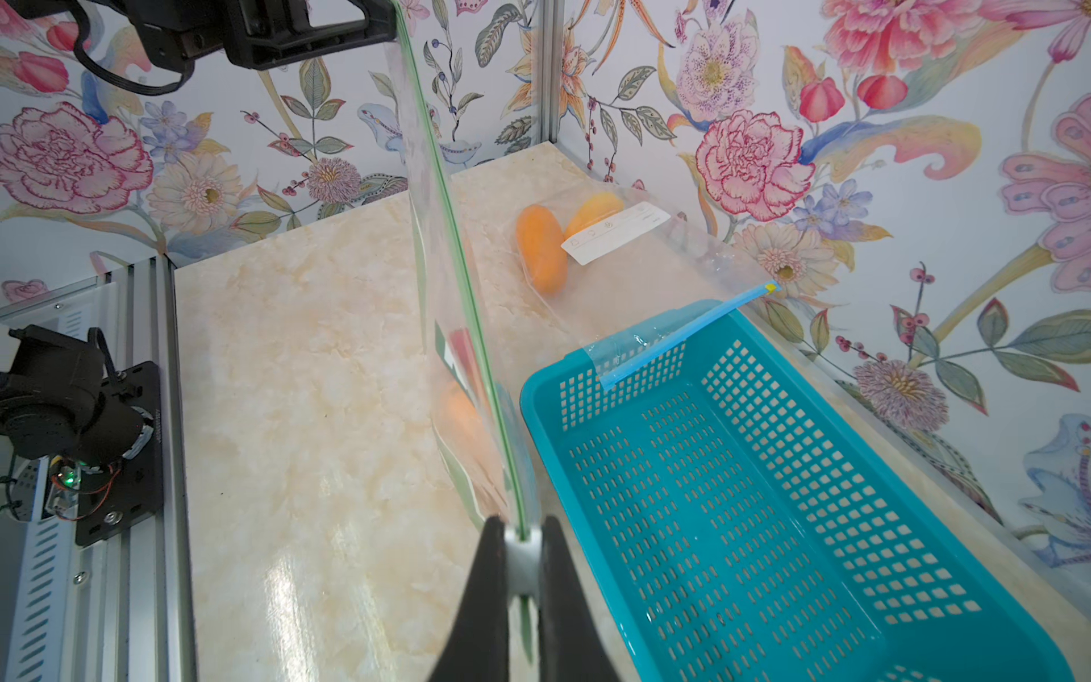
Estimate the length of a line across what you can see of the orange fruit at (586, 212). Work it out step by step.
True size: about 8.4 cm
Opposite edges: (569, 222), (618, 197)
Size in pixels = sqrt((618 - 569)^2 + (222 - 197)^2) = 55 px
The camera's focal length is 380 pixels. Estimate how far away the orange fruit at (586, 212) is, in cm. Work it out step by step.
Distance from the camera = focal length * true size / size in pixels = 380 * 8.4 / 55 = 58.0 cm
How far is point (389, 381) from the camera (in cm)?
48.7
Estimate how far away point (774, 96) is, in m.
0.432
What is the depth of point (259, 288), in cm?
57.0
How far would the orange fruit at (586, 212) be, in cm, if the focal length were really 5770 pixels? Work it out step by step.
Distance from the camera = focal length * true size / size in pixels = 5770 * 8.4 / 55 = 881.2 cm
